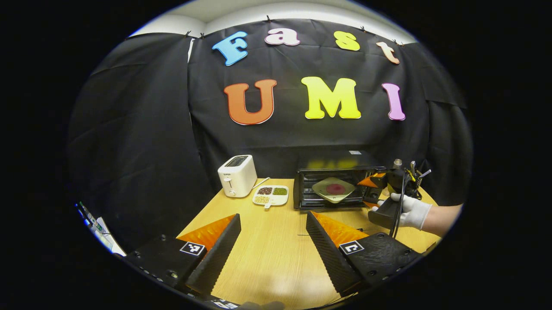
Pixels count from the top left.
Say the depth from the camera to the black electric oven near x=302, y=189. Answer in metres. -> approximately 0.437m
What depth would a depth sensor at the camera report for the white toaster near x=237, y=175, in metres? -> approximately 0.515m
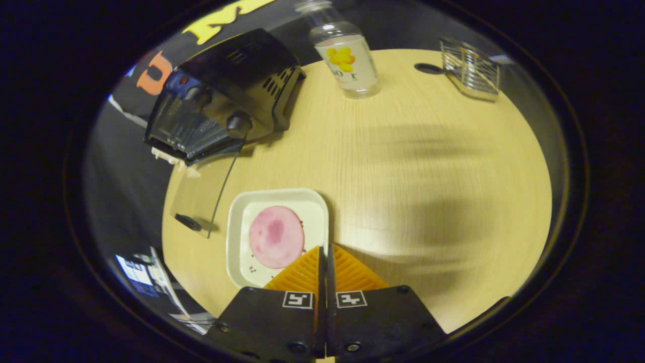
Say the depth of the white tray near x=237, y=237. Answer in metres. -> approximately 0.177m
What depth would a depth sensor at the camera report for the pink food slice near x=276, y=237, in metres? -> approximately 0.156m
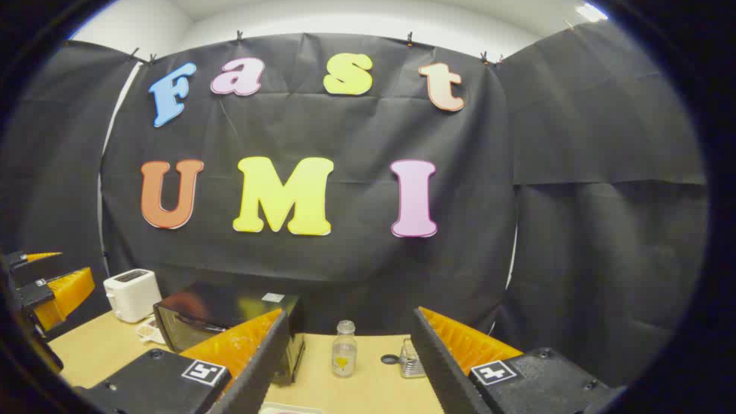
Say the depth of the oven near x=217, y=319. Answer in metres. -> approximately 0.374m
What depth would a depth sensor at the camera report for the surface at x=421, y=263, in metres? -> approximately 0.791m
